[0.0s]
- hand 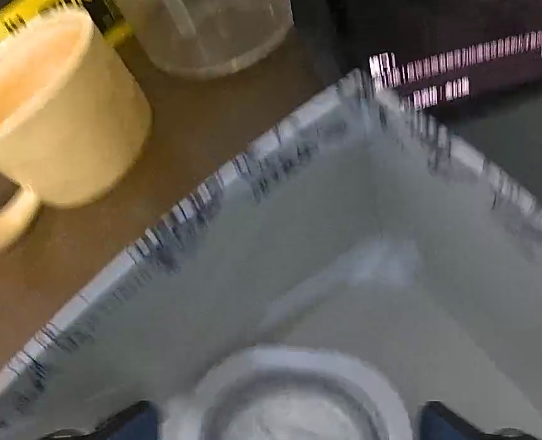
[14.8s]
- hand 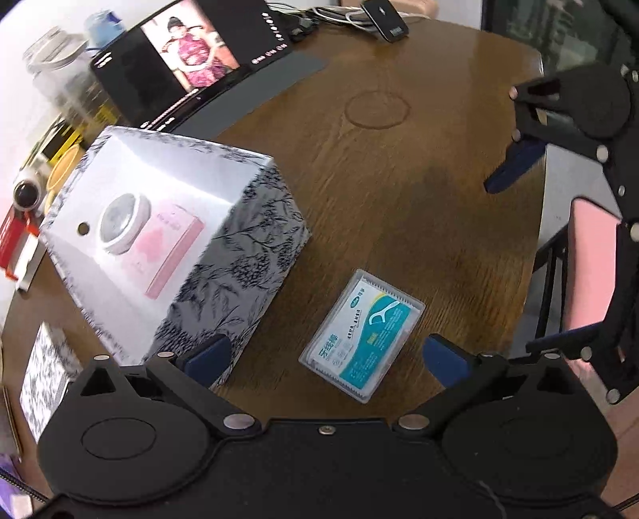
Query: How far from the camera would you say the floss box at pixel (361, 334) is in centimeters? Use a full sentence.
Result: In camera coordinates, the floss box at pixel (361, 334) has a depth of 19.4cm.
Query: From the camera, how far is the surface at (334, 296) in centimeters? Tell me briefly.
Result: The scene depth at the surface at (334, 296) is 23.4cm.
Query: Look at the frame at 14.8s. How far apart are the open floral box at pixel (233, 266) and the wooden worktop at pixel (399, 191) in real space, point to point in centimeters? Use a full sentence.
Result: Measured point to point, the open floral box at pixel (233, 266) and the wooden worktop at pixel (399, 191) are 16.3cm apart.
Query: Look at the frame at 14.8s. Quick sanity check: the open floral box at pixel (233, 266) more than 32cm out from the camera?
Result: no
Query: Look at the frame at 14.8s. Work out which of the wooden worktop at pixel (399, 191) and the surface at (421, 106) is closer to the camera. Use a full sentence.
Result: Of the two, the wooden worktop at pixel (399, 191) and the surface at (421, 106), the one nearest the camera is the wooden worktop at pixel (399, 191).
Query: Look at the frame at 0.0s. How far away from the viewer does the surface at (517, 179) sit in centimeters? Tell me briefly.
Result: The surface at (517, 179) appears at a camera distance of 19.4cm.
